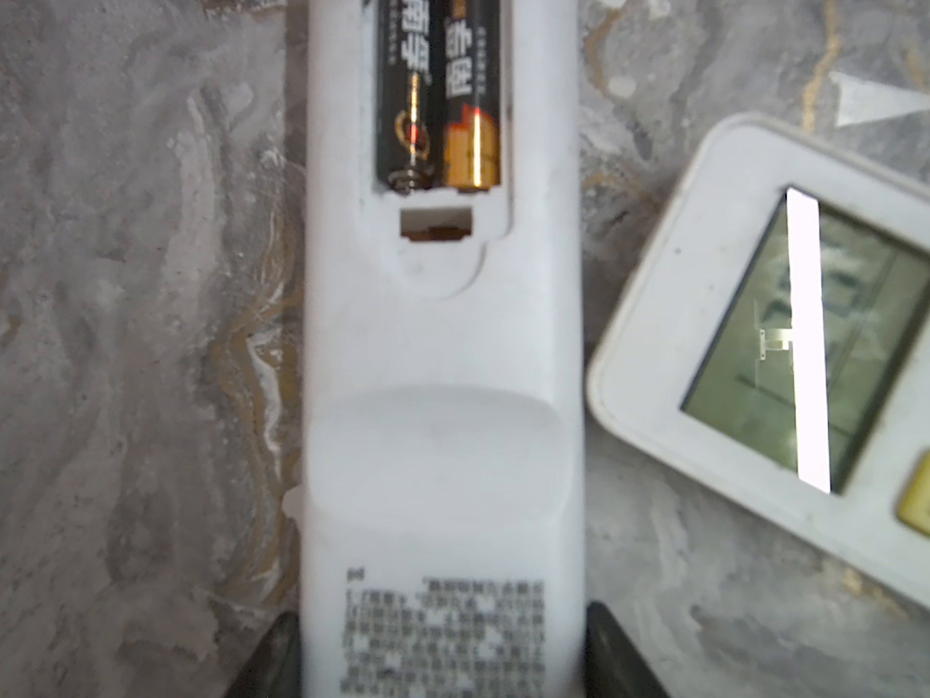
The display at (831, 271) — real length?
close to 3.7 centimeters

